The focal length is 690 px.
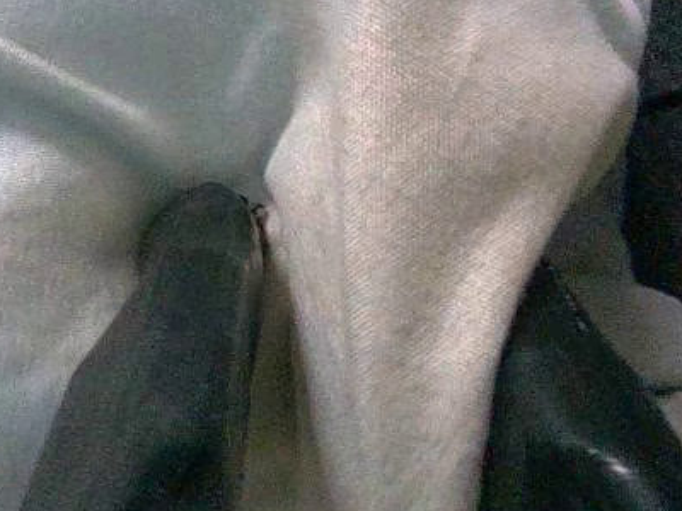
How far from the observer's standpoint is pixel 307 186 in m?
0.077

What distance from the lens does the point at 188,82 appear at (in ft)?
0.277

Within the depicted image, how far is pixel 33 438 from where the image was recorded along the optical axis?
0.079m

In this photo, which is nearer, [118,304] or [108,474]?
[108,474]

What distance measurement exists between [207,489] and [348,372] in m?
0.017

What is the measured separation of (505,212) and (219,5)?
41 millimetres

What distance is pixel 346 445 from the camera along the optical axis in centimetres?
6.9

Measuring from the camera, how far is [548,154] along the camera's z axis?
0.229 feet

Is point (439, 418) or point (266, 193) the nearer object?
point (439, 418)

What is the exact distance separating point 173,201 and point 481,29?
0.146 ft

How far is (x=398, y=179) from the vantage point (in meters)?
0.067

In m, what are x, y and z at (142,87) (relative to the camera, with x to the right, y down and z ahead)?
(-0.025, -0.021, 0.083)

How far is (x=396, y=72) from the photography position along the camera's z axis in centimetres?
6.8

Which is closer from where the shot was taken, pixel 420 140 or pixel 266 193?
pixel 420 140

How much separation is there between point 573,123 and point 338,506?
0.148ft

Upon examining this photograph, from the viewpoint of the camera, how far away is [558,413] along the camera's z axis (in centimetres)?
6.1

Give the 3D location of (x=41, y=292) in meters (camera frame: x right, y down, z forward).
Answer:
(-0.035, 0.004, 0.078)

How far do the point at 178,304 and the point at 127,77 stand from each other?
0.101ft

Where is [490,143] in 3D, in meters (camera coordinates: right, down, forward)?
(0.014, -0.011, 0.068)

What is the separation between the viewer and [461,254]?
0.067 meters
